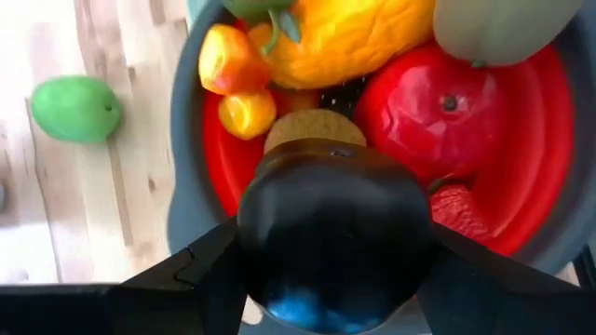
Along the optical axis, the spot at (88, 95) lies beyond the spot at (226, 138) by 16.2 centimeters.
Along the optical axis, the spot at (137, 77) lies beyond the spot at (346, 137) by 23.4 centimeters.
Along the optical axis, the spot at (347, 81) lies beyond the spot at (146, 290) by 12.5 centimeters.
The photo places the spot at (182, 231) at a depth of 14.1 centimeters.
